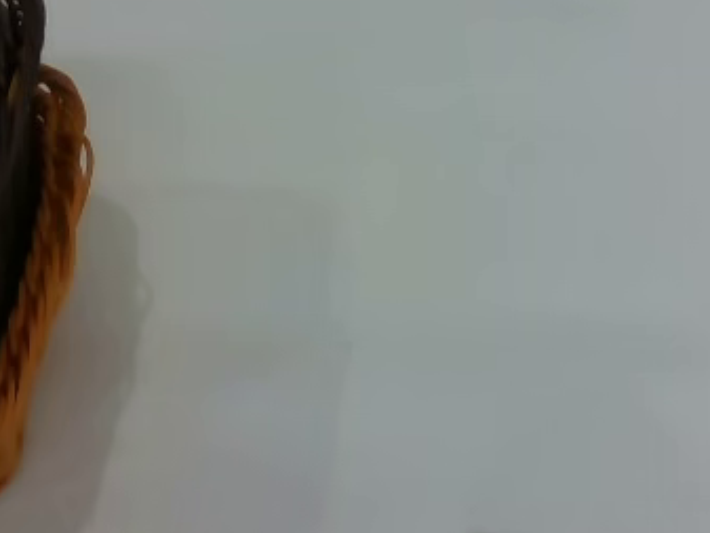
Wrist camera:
Find the depth of point column 348, row 403. Answer: approx. 52.8 cm
Could you estimate how far point column 159, row 142 is from the camera? Answer: approx. 60.8 cm
the depth at point column 485, row 3? Answer: approx. 65.2 cm
How much distance separates the camera from point column 365, row 475? Answer: approx. 51.0 cm
